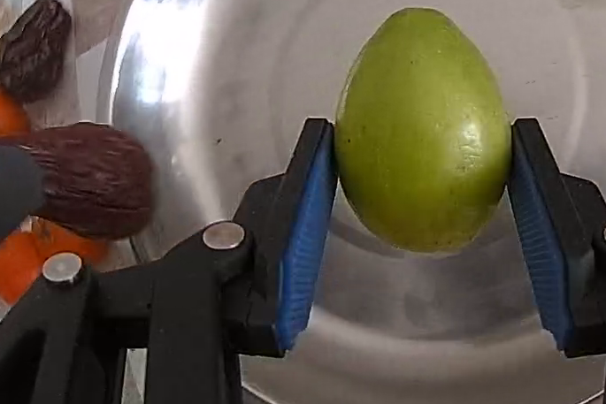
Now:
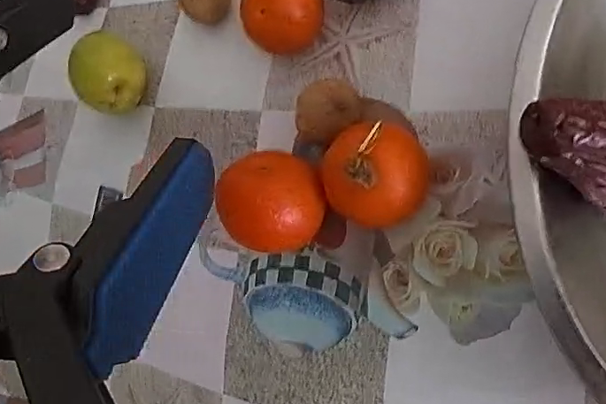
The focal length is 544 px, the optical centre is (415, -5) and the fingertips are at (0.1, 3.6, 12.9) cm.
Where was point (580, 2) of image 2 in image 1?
[142, 57]
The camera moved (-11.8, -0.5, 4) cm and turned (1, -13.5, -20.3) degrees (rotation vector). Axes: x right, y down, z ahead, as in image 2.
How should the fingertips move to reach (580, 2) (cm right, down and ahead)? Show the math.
Same point in image 1: (142, 57)
Lens distortion: too large to triangulate
Depth by eye ≈ 17.3 cm
Right of the camera ≈ 5.4 cm
Down from the camera ≈ 0.2 cm
From the fingertips = (right, down, depth) − fingertips = (5.4, 0.2, 17.3) − (0.1, 3.6, 12.9) = (5.3, -3.4, 4.4) cm
Between the fingers? no
